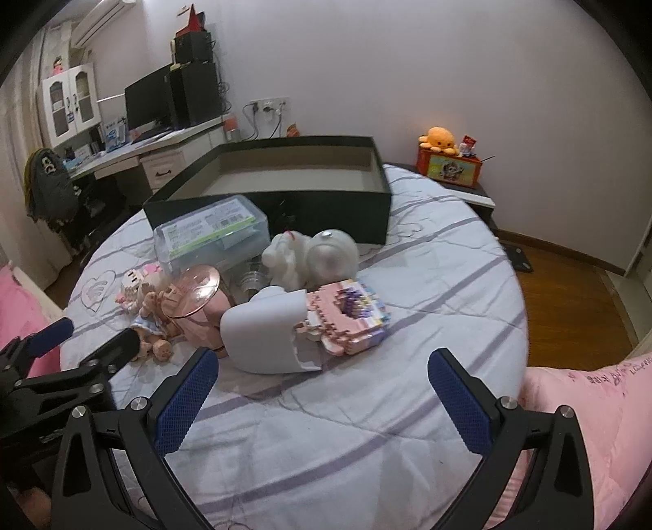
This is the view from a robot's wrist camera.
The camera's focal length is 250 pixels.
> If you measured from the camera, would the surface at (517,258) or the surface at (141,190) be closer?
surface at (517,258)
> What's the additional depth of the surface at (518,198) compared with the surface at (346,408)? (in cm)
109.2
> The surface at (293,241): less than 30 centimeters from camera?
yep
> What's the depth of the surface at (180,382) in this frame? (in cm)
7.6
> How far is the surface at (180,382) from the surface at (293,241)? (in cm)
13.1
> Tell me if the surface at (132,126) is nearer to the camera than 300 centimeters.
yep
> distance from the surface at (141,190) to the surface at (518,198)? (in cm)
302.0
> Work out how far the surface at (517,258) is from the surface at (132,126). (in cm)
279.2
